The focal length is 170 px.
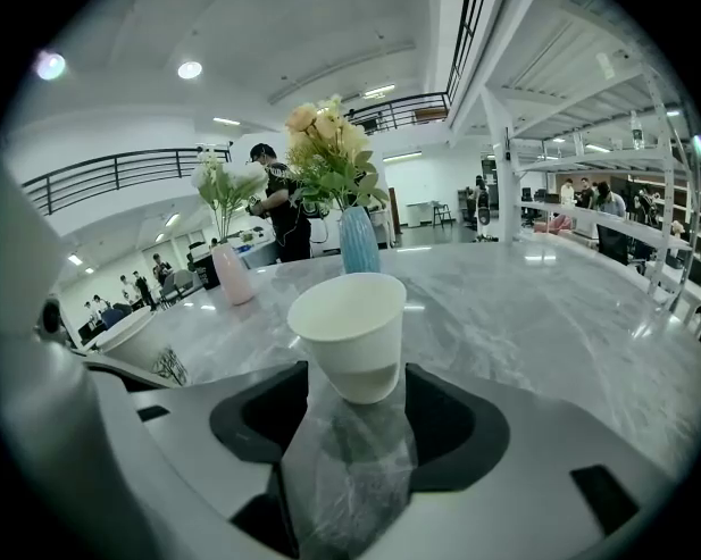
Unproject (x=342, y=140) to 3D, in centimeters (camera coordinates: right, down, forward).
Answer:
(-1.2, -20.3, 21.0)

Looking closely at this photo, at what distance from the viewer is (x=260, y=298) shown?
331 millimetres

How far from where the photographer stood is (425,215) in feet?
14.370

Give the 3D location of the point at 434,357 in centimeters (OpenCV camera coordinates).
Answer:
(7.0, 6.4, 12.7)

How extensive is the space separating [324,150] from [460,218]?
17.166 feet

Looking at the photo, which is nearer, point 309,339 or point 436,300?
point 309,339

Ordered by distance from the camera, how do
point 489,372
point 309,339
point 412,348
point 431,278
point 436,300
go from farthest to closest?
1. point 431,278
2. point 436,300
3. point 412,348
4. point 489,372
5. point 309,339

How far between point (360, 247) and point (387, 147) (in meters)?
4.807

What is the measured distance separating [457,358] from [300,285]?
0.995ft

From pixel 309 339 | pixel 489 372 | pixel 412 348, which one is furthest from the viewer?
pixel 412 348

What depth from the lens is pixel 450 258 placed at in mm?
317

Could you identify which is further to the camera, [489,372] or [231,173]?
[231,173]

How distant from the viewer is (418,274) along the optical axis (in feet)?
0.921

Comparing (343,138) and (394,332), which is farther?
(343,138)

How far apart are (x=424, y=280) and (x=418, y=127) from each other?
5.048 m

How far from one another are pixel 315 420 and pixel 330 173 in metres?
0.247

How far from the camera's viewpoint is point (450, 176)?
3796 millimetres

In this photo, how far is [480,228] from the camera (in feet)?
10.212

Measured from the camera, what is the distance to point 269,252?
1.469 m

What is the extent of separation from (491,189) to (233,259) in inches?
212.61

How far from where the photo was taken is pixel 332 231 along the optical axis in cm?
383.5

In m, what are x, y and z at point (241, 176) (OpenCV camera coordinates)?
(-0.191, -0.181, 0.245)

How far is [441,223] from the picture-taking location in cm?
434.5
